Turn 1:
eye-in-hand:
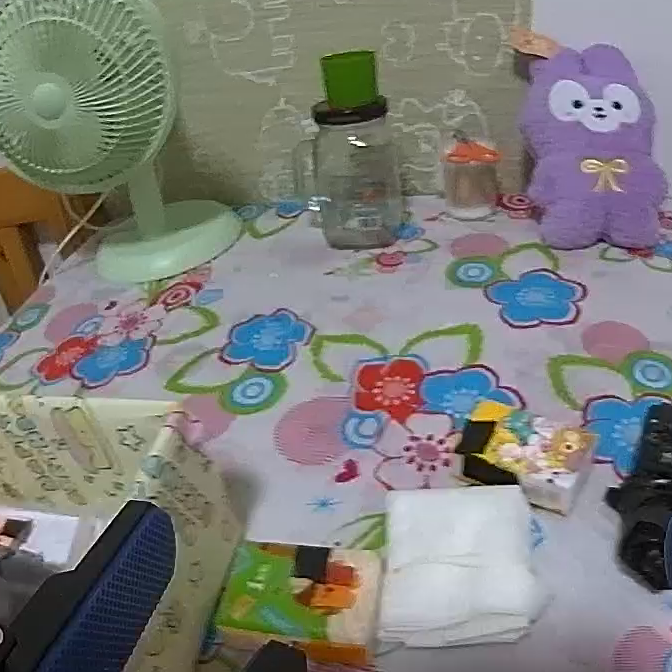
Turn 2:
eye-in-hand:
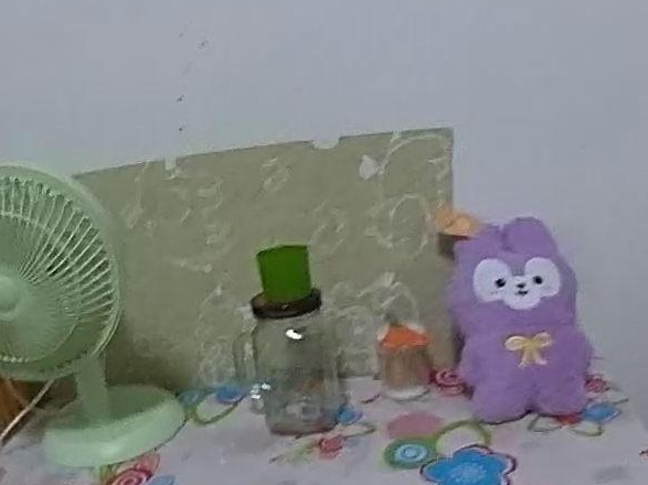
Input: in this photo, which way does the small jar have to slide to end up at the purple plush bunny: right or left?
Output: right
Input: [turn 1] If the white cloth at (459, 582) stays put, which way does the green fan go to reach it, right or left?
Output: right
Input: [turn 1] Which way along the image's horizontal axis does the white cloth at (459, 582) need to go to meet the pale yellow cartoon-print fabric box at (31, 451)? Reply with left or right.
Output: left
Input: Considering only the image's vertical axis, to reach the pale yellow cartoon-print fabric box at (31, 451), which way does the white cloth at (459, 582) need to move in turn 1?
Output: up
